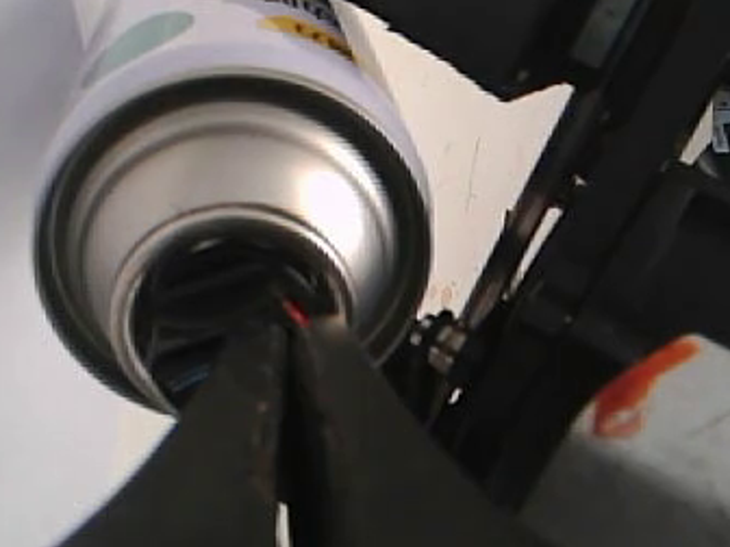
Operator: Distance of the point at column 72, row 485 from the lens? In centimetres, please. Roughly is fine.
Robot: ~30 centimetres.
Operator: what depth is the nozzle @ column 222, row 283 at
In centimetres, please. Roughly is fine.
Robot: ~14 centimetres.
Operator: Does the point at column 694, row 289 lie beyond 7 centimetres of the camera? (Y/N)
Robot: Y.
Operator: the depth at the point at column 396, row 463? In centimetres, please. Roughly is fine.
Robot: ~9 centimetres.
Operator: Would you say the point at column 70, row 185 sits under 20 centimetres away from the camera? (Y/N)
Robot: Y.
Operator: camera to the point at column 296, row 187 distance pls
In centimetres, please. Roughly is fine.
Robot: ~14 centimetres.
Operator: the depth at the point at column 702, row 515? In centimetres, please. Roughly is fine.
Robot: ~14 centimetres.
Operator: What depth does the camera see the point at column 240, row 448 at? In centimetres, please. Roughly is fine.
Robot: ~9 centimetres.
